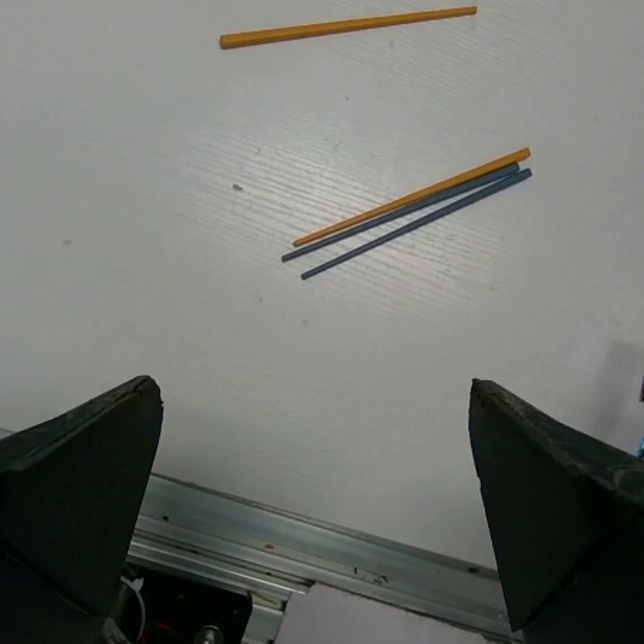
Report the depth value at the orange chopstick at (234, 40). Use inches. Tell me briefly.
Roughly 15.1 in from the viewpoint.
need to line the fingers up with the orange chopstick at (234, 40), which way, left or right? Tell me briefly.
Left!
